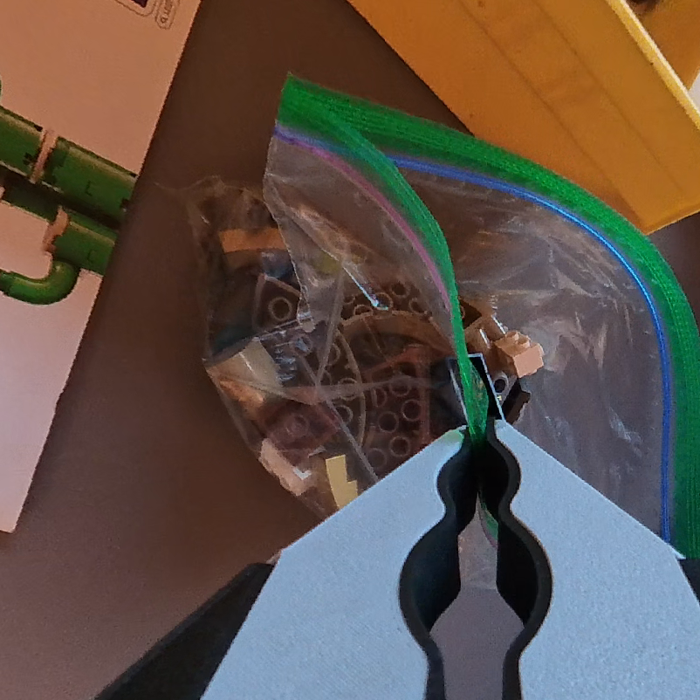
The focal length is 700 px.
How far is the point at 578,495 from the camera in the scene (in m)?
0.102

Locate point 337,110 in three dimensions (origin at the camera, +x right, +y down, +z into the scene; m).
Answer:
(0.001, -0.043, 0.151)

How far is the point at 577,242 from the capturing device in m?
0.143

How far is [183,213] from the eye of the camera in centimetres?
23.6

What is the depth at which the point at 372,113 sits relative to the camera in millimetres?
150

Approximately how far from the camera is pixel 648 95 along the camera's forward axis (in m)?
0.193

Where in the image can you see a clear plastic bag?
(565, 291)

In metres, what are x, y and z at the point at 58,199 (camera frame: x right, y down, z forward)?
(-0.074, -0.036, 0.224)

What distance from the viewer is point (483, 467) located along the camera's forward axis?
0.125m

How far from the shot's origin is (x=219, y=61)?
242mm

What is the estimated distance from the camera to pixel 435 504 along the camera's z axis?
0.342ft
